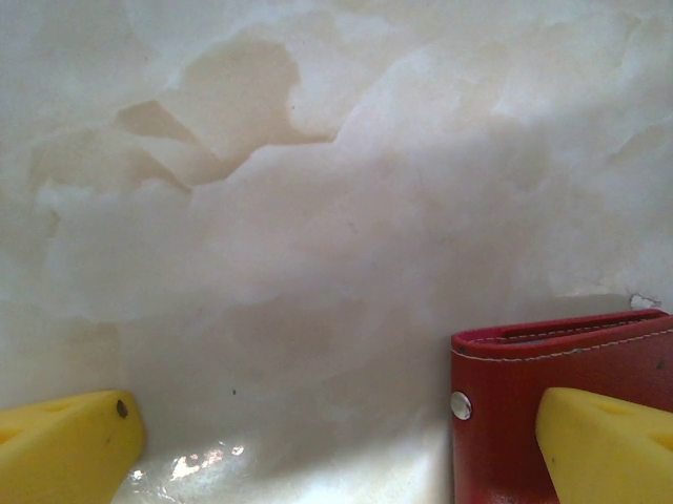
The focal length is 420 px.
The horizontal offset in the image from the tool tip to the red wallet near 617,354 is 6.9 cm to the right.
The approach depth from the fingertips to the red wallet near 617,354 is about 1.0 cm.
